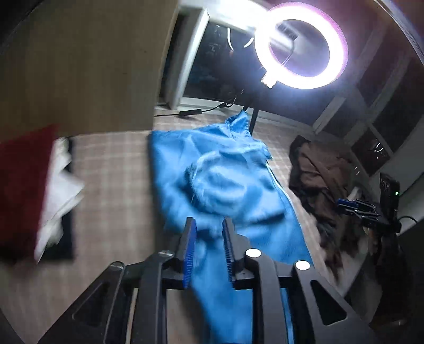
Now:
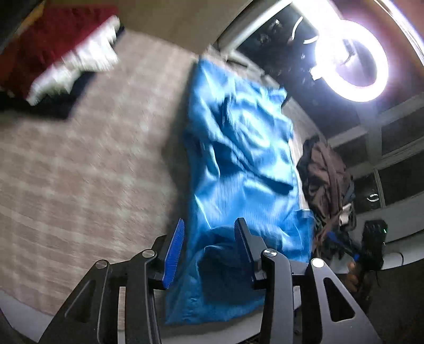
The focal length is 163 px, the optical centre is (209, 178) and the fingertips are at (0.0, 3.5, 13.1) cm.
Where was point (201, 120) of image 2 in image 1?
[172, 214]
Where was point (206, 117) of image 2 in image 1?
[175, 208]
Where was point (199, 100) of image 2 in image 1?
[164, 193]
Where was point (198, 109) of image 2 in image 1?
[166, 202]
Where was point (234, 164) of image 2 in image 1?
[215, 238]
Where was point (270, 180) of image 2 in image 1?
[260, 221]
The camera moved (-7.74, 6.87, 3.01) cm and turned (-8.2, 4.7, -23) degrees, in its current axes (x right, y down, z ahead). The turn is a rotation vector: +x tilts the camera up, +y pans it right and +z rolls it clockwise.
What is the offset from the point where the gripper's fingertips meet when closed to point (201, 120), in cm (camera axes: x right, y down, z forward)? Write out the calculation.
In image 1: (172, 214)
Lens distortion: small
Corrected for the turn = (172, 214) rotated by (8.2, -4.7, 23) degrees = (152, 171)
Disparity in y = 171 − 120 = 51 px
Pixels from centre = 171 − 178 = -7 px
Depth = (focal length × move down − pixels from centre × move ahead) ÷ disparity = (163 × 6.87 − (-7) × 3.01) ÷ 51 = (1119.81 − (-21.07)) ÷ 51 = 1140.88 ÷ 51 = 22.4 cm
Right of the camera ≈ -1.1 cm
Down from the camera ≈ -8.4 cm
Offset = (right, down, depth) − fingertips = (-1.1, -8.4, 22.4) − (0.0, 3.5, 13.1) = (-1.1, -11.9, 9.3) cm
Is that point where the fingertips would close? no
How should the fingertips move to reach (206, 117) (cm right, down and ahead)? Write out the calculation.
In image 1: (175, 208)
Lens distortion: small
Corrected for the turn = (175, 208) rotated by (8.2, -4.7, 23) degrees = (157, 167)
Disparity in y = 167 − 117 = 50 px
Pixels from centre = 167 − 178 = -11 px
Depth = (focal length × move down − pixels from centre × move ahead) ÷ disparity = (163 × 6.87 − (-11) × 3.01) ÷ 50 = (1119.81 − (-33.11)) ÷ 50 = 1152.92 ÷ 50 = 23.1 cm
Right of the camera ≈ -0.5 cm
Down from the camera ≈ -9.0 cm
Offset = (right, down, depth) − fingertips = (-0.5, -9.0, 23.1) − (0.0, 3.5, 13.1) = (-0.5, -12.5, 10.0) cm
Is that point where the fingertips would close? no
